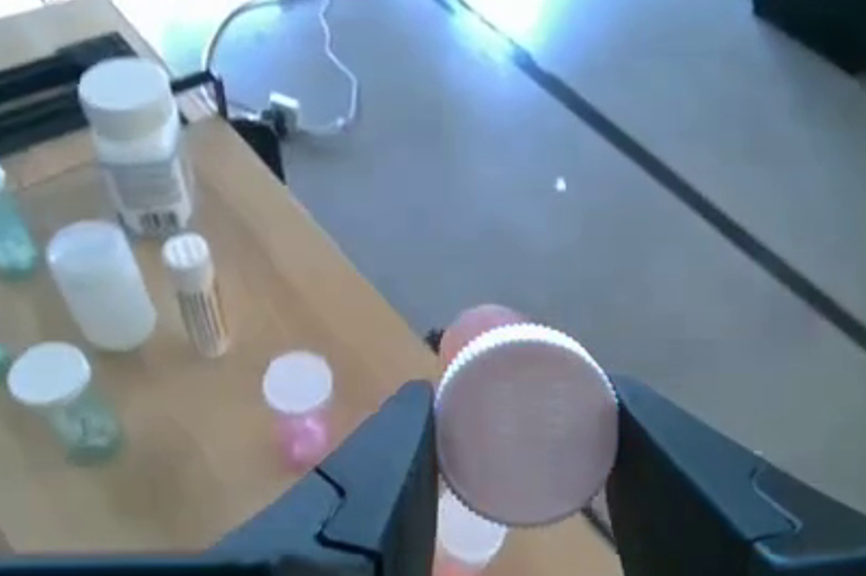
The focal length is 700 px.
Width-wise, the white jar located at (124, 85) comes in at 3.7 cm.
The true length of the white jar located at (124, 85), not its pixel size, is 8.8 cm.
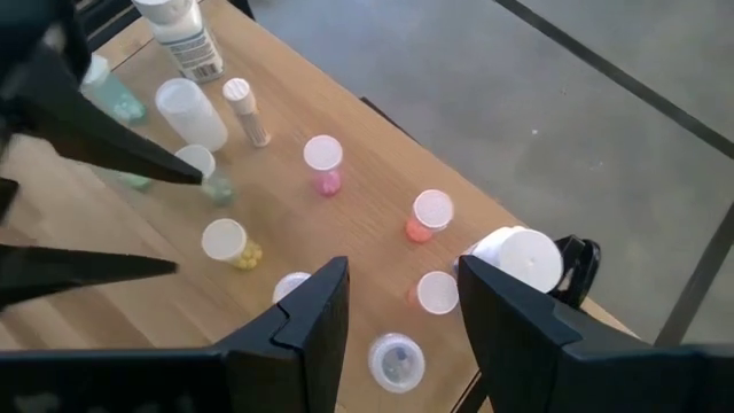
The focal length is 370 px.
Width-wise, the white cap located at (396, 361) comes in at 3.4 cm.
